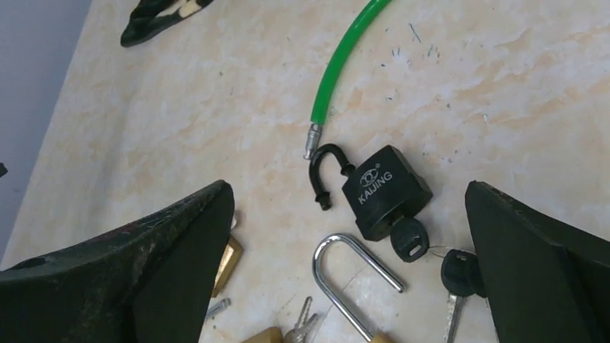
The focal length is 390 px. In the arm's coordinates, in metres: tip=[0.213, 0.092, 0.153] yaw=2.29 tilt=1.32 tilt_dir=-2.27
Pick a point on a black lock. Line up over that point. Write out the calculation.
Black lock: at (387, 191)
Spot straight below the gripper: (469, 238)
Error right in the image ≈ -0.046 m
Error up in the image ≈ 0.031 m
Image right, in the arm's axes = (cos(yaw), sin(yaw)) = (cos(2.29), sin(2.29)) = (-0.659, 0.752)
Image up, in the arm's axes = (-sin(yaw), cos(yaw)) = (-0.752, -0.659)
Move = error right × image right + error up × image up = -0.046 × (-0.659, 0.752) + 0.031 × (-0.752, -0.659) = (0.007, -0.055) m
New position = tip + move = (0.213, 0.092) + (0.007, -0.055) = (0.220, 0.037) m
Distance to move = √(0.007² + (-0.055)²) = 0.055 m
Already lined up (within 0.02 m)? 0.055 ≥ 0.02, so no
